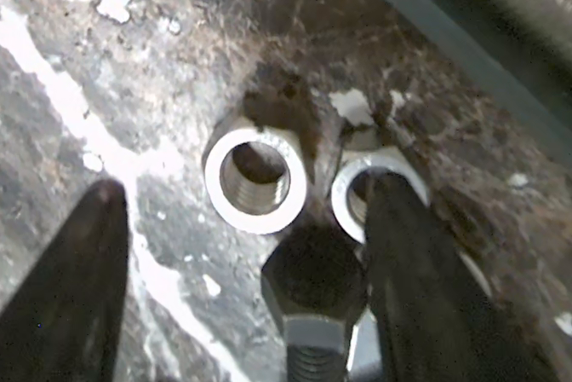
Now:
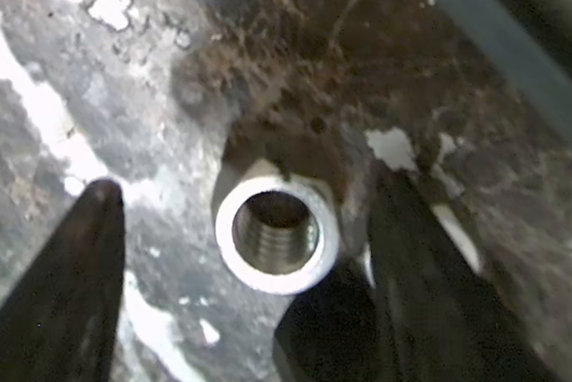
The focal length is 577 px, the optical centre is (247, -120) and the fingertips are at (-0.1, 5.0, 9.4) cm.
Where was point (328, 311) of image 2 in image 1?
[306, 251]
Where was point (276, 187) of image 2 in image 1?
[252, 139]
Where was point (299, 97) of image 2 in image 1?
[271, 68]
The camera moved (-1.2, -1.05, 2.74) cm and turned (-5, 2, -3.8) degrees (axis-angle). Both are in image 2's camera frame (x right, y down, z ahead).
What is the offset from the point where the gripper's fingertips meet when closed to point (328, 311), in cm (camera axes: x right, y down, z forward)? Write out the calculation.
Match in image 1: (306, 251)
Lens distortion: small
Without the rotation = (306, 251) rotated by (5, -2, 3.8) degrees = (261, 185)
Parallax in y = 185 - 311 = -126 px
Pixels from centre = 185 - (-120) = 305 px
Depth = (focal length * move down - pixels from centre * move ahead) / parallax = (577 * (-1.05) - 305 * 2.74) / (-126) = (-605.85 - 835.7) / (-126) = -1441.55 / (-126) = 11.4 cm
Right of the camera ≈ 1.6 cm
Down from the camera ≈ 8.0 cm
Offset = (right, down, depth) - fingertips = (1.6, 8.0, 11.4) - (-0.1, 5.0, 9.4) = (1.7, 3.0, 2.0) cm
Between the fingers? no
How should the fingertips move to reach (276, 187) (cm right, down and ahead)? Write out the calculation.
Match in image 1: (252, 139)
Lens distortion: small
Without the rotation = (252, 139) rotated by (5, -2, 3.8) degrees = (217, 80)
Parallax in y = 80 - 187 = -107 px
Pixels from centre = 80 - (-120) = 200 px
Depth = (focal length * move down - pixels from centre * move ahead) / parallax = (577 * (-1.05) - 200 * 2.74) / (-107) = (-605.85 - 548) / (-107) = -1153.85 / (-107) = 10.8 cm
Right of the camera ≈ 0.5 cm
Down from the camera ≈ 5.3 cm
Offset = (right, down, depth) - fingertips = (0.5, 5.3, 10.8) - (-0.1, 5.0, 9.4) = (0.6, 0.3, 1.4) cm
Between the fingers? maybe
